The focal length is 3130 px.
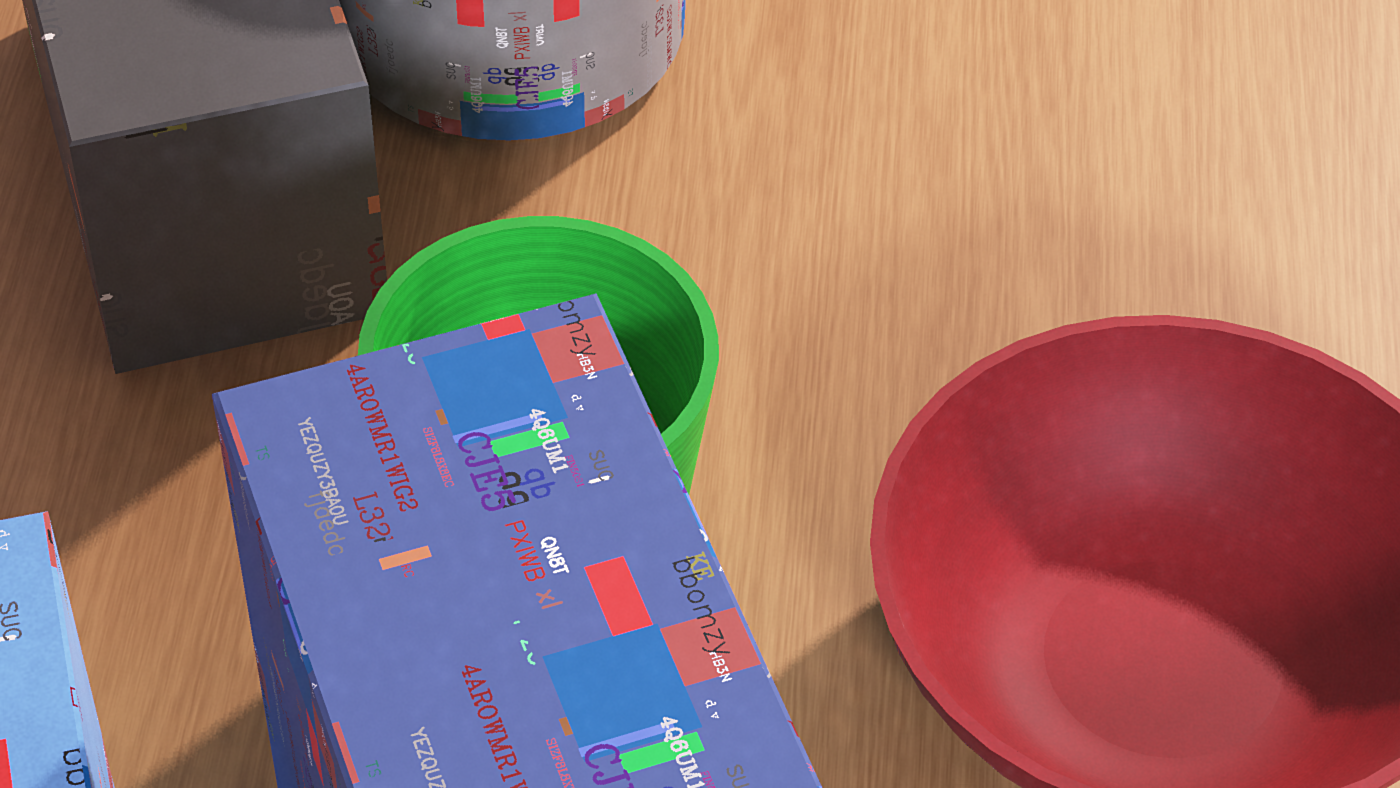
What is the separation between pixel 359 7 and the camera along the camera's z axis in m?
0.77

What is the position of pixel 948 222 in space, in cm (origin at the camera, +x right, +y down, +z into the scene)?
(6.1, -4.2, 77.0)

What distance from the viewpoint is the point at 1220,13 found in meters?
0.82

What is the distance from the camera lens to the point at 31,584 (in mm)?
493

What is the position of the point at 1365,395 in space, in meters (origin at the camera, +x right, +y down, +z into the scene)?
(0.145, 0.000, 0.683)

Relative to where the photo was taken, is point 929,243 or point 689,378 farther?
point 929,243

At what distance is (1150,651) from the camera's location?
2.241 feet

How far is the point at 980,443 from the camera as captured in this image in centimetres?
69.1

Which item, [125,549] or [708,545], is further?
[125,549]

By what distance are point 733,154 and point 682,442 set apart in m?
0.18

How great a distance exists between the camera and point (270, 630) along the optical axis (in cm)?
46.4

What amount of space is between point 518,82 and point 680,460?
0.560 feet

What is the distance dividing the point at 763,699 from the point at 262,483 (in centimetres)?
7.9

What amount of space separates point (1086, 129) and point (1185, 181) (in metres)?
0.03

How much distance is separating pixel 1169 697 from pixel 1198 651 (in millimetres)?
14

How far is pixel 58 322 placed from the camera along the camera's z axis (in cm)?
74.5

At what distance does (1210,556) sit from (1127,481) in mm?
25

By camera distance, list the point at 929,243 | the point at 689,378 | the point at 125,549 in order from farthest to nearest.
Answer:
the point at 929,243 > the point at 125,549 > the point at 689,378

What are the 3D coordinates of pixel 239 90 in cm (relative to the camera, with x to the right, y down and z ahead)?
(-10.1, -6.7, 68.6)

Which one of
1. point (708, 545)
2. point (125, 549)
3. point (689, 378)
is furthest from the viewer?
point (125, 549)

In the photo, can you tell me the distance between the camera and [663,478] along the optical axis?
44.5cm

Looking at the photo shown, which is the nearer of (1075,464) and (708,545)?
(708,545)

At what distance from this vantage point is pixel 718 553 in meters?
0.70
